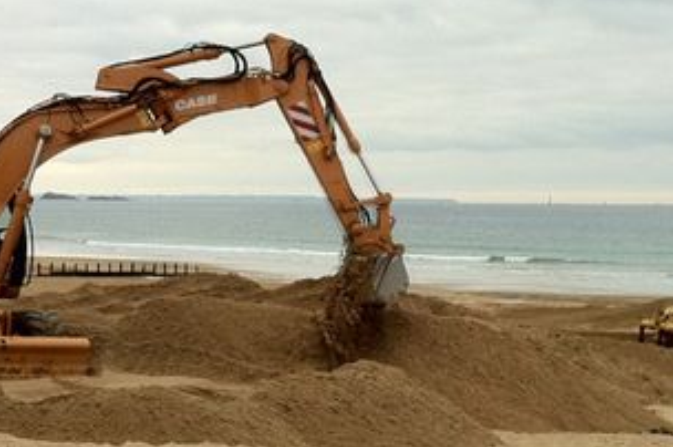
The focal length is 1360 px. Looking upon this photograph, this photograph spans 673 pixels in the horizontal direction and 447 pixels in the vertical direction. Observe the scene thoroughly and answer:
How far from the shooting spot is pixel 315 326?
737 inches

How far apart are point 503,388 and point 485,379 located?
27 centimetres

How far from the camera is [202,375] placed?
59.5ft

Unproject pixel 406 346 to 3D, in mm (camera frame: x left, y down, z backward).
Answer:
(-879, 1549, -17119)

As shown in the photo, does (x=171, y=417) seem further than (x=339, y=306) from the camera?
No

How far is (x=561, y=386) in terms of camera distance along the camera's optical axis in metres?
16.6

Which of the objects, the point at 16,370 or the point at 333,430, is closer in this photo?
the point at 333,430

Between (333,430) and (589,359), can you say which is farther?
(589,359)

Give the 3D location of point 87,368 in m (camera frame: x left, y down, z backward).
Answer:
(3.06, 1.79, -16.91)

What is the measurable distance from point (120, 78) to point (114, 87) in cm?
15

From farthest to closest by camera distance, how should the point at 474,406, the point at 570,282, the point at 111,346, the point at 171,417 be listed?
1. the point at 570,282
2. the point at 111,346
3. the point at 474,406
4. the point at 171,417

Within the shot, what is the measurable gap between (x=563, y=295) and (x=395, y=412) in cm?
3912

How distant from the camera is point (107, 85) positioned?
18.1 m

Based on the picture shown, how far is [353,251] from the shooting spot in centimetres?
1790

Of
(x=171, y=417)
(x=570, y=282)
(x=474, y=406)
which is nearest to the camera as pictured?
(x=171, y=417)

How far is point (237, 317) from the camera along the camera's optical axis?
760 inches

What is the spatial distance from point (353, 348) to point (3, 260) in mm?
4618

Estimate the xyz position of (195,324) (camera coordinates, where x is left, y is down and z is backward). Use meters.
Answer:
(1.95, 1.40, -19.04)

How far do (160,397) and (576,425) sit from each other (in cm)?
543

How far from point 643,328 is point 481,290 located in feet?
83.6

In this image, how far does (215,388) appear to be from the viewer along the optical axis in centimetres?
1556

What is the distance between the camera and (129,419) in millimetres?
12468

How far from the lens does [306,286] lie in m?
24.6
